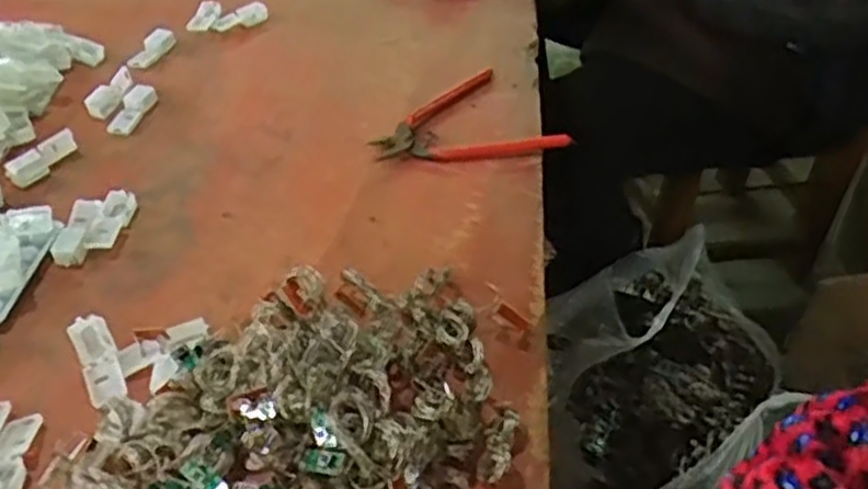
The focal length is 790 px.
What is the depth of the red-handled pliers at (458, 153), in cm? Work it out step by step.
Edges: (375, 158), (574, 140)
Physical size across the view ≈ 15.7 cm
Size in pixels = √((574 - 375)² + (158 - 140)²) = 200 px
Distance = focal length · physical size / size in pixels = 790 · 15.7 / 200 = 62.0 cm
